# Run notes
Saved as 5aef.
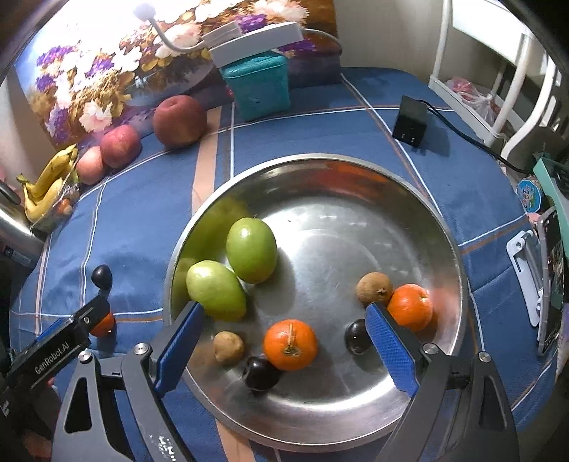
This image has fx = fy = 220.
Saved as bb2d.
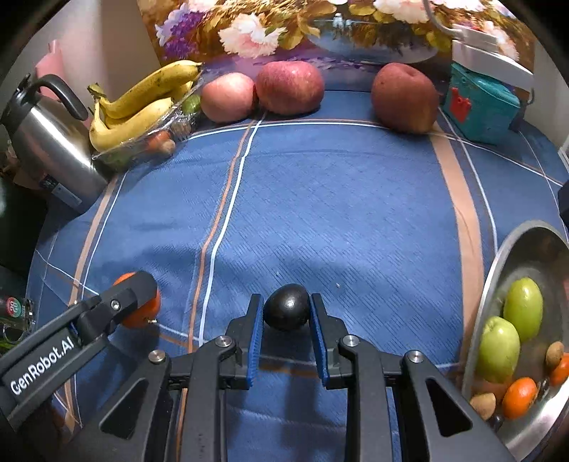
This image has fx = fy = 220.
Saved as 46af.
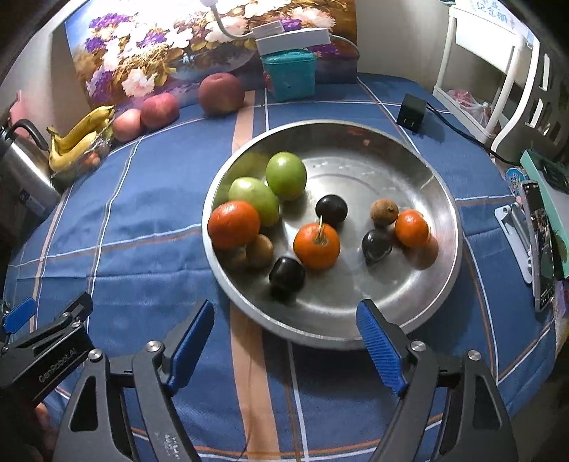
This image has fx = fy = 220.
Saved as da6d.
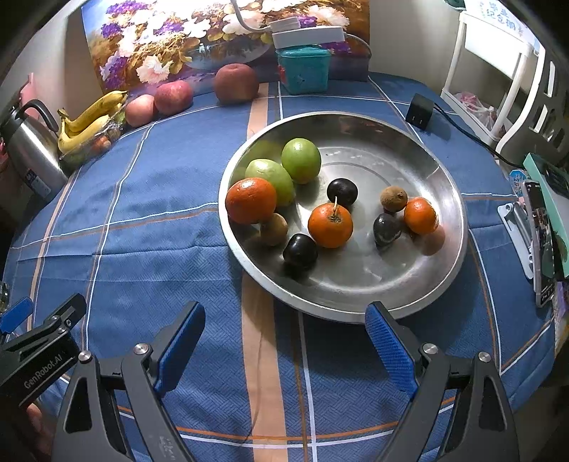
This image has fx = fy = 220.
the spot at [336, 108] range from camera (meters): 0.273
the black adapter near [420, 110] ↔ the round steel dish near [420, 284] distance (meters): 0.261
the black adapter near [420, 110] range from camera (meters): 0.229
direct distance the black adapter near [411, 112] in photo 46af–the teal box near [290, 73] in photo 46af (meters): 0.187
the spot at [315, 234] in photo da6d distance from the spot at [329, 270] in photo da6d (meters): 0.033
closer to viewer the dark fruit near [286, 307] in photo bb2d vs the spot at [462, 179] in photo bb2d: dark fruit near [286, 307] in photo bb2d
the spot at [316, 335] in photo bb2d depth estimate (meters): 0.090
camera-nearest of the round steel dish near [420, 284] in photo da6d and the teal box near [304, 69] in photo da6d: round steel dish
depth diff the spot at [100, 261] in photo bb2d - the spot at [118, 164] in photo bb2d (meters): -0.046
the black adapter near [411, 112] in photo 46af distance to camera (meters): 0.227
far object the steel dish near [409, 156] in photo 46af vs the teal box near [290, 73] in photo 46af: teal box
